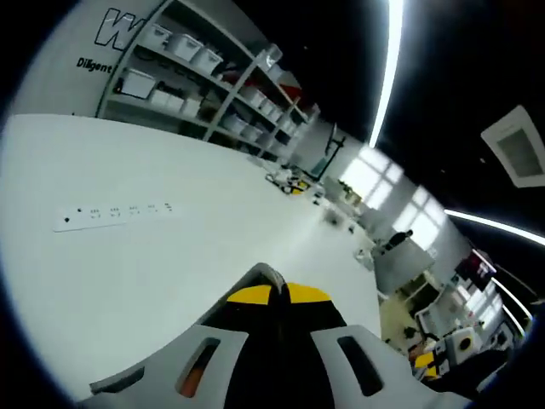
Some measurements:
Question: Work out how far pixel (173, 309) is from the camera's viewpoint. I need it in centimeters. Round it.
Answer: I'd estimate 17 cm.

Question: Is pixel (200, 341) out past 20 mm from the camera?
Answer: Yep

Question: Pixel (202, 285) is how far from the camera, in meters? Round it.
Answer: Roughly 0.24 m from the viewpoint.

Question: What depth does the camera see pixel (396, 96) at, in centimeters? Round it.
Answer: Pixel (396, 96) sits about 242 cm away.

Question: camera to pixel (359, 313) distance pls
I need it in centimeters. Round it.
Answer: The depth is 38 cm.

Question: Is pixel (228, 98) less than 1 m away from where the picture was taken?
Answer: Nope

